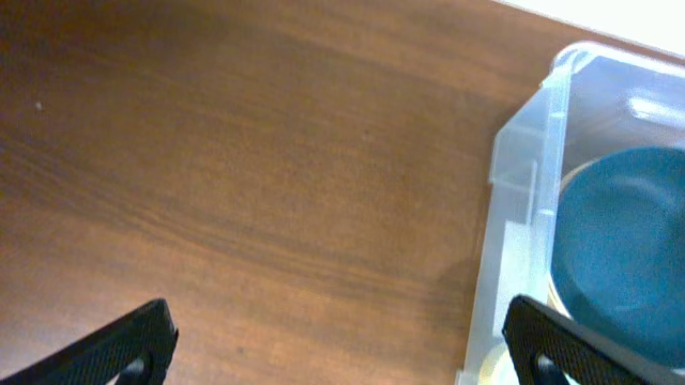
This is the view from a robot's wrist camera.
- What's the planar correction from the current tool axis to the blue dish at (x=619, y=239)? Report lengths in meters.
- 0.294 meters to the right and 0.133 meters down.
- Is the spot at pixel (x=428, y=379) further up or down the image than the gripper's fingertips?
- Down.
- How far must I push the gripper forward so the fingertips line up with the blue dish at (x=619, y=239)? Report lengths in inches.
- Around 9.4 inches.
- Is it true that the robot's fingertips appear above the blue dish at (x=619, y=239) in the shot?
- No.
